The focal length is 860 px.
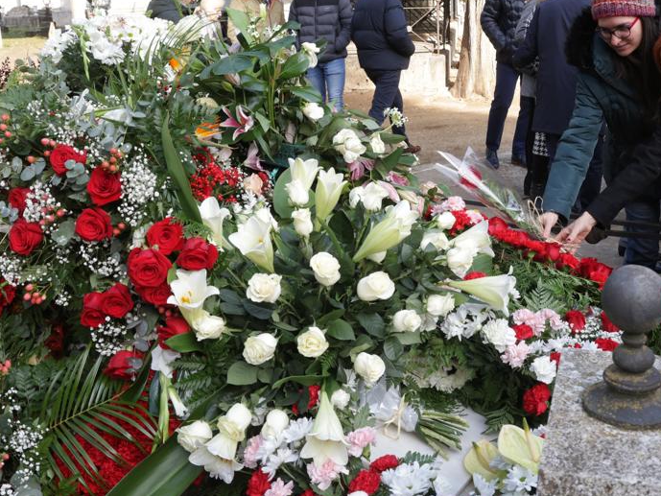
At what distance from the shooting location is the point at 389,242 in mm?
2436

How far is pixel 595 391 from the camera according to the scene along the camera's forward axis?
1522 millimetres

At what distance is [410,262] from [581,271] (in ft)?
3.24

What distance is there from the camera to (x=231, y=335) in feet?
8.17

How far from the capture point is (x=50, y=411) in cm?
256

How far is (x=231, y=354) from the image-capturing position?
8.22 ft

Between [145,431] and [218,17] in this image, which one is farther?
[218,17]

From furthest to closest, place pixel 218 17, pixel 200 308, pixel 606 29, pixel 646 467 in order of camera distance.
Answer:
pixel 218 17 > pixel 606 29 > pixel 200 308 > pixel 646 467

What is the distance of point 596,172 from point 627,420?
4.83m

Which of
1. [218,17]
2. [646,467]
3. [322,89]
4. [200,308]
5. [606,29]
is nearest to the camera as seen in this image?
[646,467]

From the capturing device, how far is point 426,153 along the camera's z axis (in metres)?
9.10

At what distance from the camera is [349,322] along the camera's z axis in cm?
247

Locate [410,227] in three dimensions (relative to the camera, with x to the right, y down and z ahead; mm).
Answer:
(230, -59, 2474)

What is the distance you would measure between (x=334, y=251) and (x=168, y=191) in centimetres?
62

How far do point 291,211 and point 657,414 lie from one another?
1.45 m

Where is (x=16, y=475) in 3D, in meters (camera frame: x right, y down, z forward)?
(-0.87, 0.63, 2.46)

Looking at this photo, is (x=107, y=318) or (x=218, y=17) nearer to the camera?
(x=107, y=318)

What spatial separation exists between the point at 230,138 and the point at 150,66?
0.40 meters

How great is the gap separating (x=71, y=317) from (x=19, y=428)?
0.41 m

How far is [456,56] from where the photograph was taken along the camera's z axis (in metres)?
14.9

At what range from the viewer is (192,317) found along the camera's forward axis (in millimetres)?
2415

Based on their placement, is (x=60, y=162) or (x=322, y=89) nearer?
(x=60, y=162)

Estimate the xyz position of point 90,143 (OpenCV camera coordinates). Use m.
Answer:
(-0.75, -0.33, 2.71)
